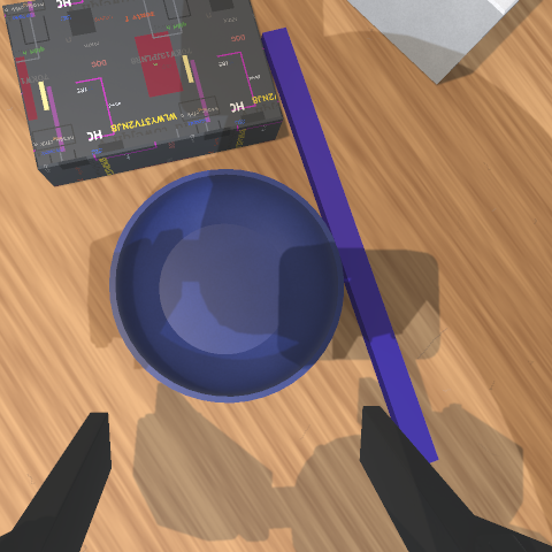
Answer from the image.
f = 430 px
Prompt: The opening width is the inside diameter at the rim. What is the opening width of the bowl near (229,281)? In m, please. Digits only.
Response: 0.08

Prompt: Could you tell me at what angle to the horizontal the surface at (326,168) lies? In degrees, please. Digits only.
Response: 0

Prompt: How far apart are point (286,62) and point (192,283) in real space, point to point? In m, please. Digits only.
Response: 0.10

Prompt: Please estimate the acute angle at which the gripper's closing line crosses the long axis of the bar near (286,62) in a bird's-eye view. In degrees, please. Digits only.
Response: 73

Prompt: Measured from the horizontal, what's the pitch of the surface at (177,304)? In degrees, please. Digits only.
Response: 0

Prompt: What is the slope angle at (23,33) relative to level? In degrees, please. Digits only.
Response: 0

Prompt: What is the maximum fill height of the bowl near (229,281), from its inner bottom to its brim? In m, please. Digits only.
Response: 0.02

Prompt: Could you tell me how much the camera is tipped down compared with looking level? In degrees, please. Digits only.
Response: 77

